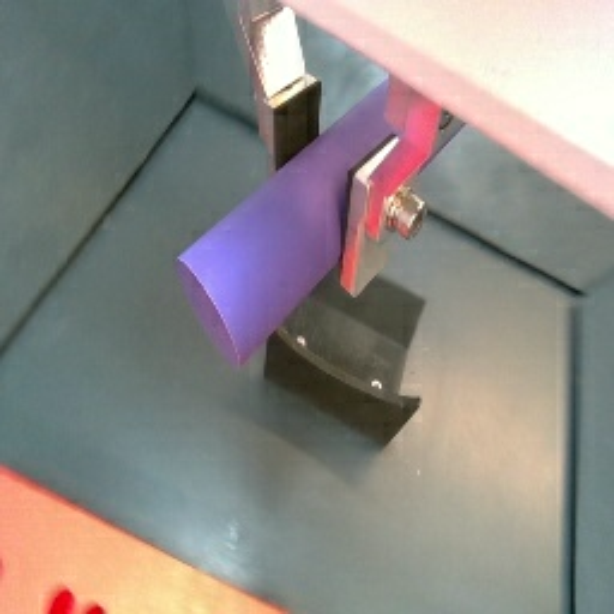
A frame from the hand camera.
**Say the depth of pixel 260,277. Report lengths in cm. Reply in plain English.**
About 12.6 centimeters from the camera.

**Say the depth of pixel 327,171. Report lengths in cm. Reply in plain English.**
About 14.2 centimeters from the camera.

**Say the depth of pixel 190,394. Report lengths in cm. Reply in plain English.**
About 32.9 centimeters from the camera.

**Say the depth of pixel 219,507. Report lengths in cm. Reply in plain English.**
About 29.7 centimeters from the camera.

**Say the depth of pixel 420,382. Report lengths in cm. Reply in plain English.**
About 36.2 centimeters from the camera.

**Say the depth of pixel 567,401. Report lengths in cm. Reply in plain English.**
About 37.4 centimeters from the camera.

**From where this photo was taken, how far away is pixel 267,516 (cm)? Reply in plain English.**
29.8 centimeters.

